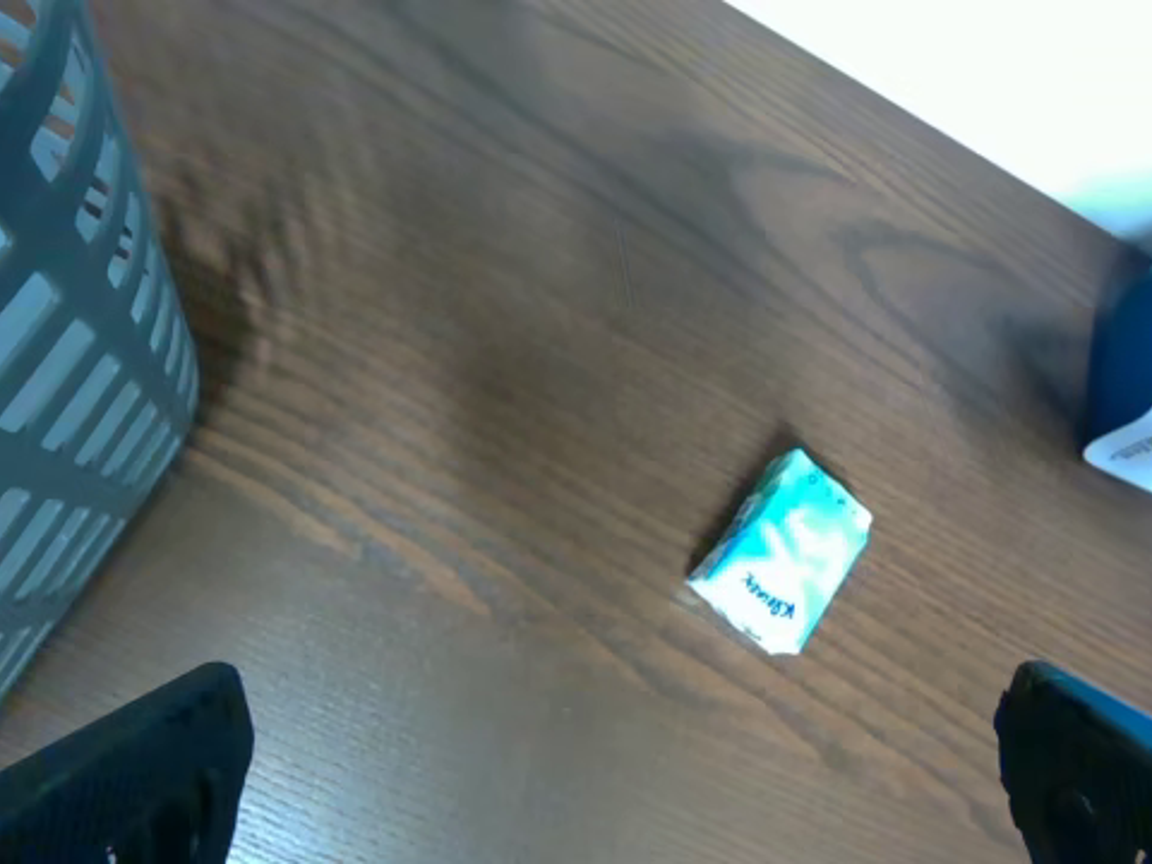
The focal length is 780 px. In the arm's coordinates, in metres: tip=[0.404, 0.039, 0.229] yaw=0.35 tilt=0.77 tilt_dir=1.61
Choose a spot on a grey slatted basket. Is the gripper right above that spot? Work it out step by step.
Grey slatted basket: pixel (18, 337)
Going straight down, the gripper lands at: (445, 663)
Error right in the image ≈ -0.116 m
Error up in the image ≈ 0.076 m
Image right, in the arm's axes = (cos(yaw), sin(yaw)) = (cos(0.35), sin(0.35)) = (0.939, 0.343)
Image up, in the arm's axes = (-sin(yaw), cos(yaw)) = (-0.343, 0.939)
Move = error right * image right + error up * image up = -0.116 * (0.939, 0.343) + 0.076 * (-0.343, 0.939) = (-0.135, 0.032) m
New position = tip + move = (0.404, 0.039) + (-0.135, 0.032) = (0.269, 0.071) m
Distance to move = sqrt((-0.135)^2 + 0.032^2) = 0.139 m
Lined up (within 0.02 m)? 0.139 >= 0.02, so no
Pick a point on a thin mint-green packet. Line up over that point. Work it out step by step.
Thin mint-green packet: pixel (769, 577)
Going straight down, the gripper lands at: (445, 663)
Error right in the image ≈ 0.129 m
Error up in the image ≈ 0.037 m
Image right, in the arm's axes = (cos(yaw), sin(yaw)) = (cos(0.35), sin(0.35)) = (0.939, 0.343)
Image up, in the arm's axes = (-sin(yaw), cos(yaw)) = (-0.343, 0.939)
Move = error right * image right + error up * image up = 0.129 * (0.939, 0.343) + 0.037 * (-0.343, 0.939) = (0.108, 0.079) m
New position = tip + move = (0.404, 0.039) + (0.108, 0.079) = (0.512, 0.118) m
Distance to move = sqrt(0.108^2 + 0.079^2) = 0.134 m
Lined up already (within 0.02 m)? 0.134 >= 0.02, so no
